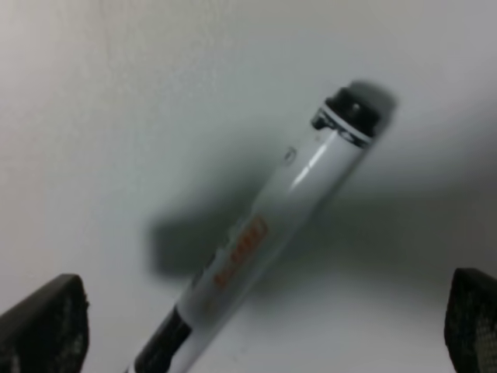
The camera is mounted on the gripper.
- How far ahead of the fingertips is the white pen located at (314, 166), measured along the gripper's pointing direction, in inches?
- around 0.5 in
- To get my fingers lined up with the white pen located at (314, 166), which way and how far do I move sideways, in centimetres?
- 1.3 cm right
